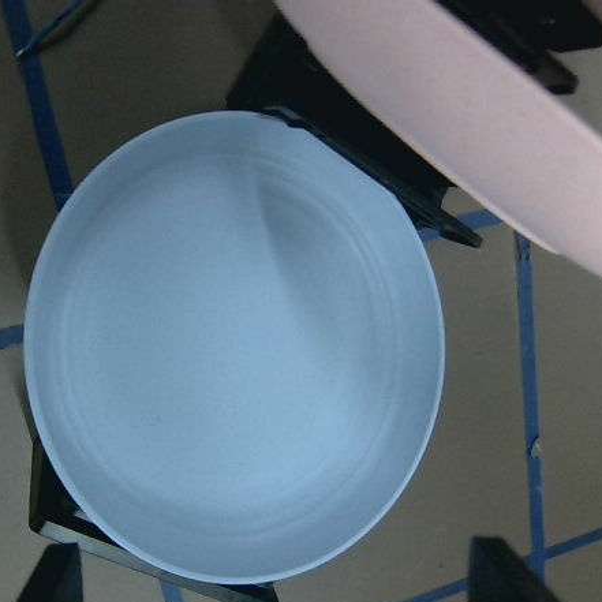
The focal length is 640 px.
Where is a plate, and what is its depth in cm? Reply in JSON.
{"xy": [234, 347], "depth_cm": 31.8}
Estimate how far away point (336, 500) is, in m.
0.32
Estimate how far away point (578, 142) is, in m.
0.14
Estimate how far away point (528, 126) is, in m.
0.15
